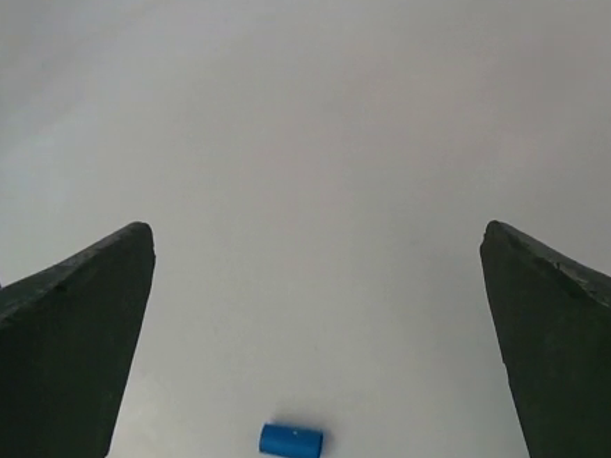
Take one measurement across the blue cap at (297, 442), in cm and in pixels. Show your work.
Actual size ≈ 3.3 cm
Edge pixels: (260, 435), (323, 447)
Apparent size = √((323 − 260)² + (447 − 435)²) = 64 px
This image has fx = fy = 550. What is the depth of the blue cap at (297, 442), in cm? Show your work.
Distance = focal length × actual size / apparent size = 550 × 3.3 / 64 = 28.4 cm
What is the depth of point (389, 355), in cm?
30.1
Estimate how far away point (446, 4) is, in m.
0.421
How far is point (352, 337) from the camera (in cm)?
30.8
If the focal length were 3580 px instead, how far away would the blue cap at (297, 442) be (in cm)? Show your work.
Distance = focal length × actual size / apparent size = 3580 × 3.3 / 64 = 184.6 cm
